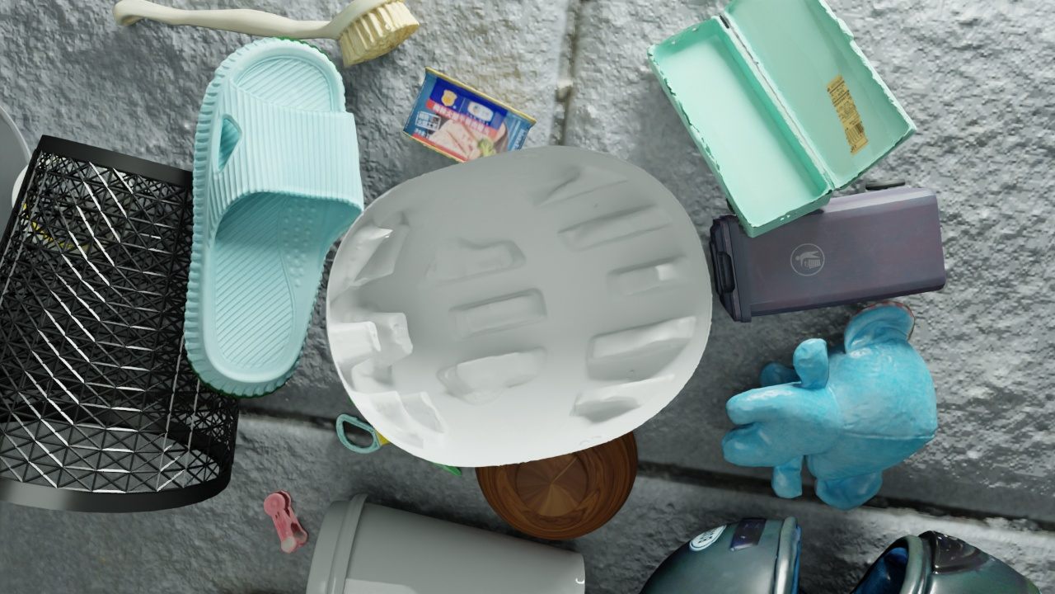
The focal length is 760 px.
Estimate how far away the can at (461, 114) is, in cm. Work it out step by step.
Edge pixels: (418, 96), (522, 147)
Actual span parallel to the image plane ≈ 9.7 cm
Apparent span = √((522 − 418)² + (147 − 96)²) = 116 px
Depth = focal length × actual span / apparent span = 760 × 9.7 / 116 = 63.6 cm
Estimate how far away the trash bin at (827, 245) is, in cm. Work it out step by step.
Edge pixels: (711, 273), (940, 234)
Actual span parallel to the image plane ≈ 18.5 cm
Apparent span = √((940 − 711)² + (273 − 234)²) = 232 px
Depth = focal length × actual span / apparent span = 760 × 18.5 / 232 = 60.6 cm
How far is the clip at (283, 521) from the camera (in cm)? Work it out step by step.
Edge pixels: (273, 492), (297, 548)
Actual span parallel to the image plane ≈ 5.7 cm
Apparent span = √((297 − 273)² + (548 − 492)²) = 61 px
Depth = focal length × actual span / apparent span = 760 × 5.7 / 61 = 71.0 cm
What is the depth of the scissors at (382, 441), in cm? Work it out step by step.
Edge pixels: (337, 416), (459, 476)
Actual span parallel to the image plane ≈ 12.4 cm
Apparent span = √((459 − 337)² + (476 − 416)²) = 136 px
Depth = focal length × actual span / apparent span = 760 × 12.4 / 136 = 69.3 cm
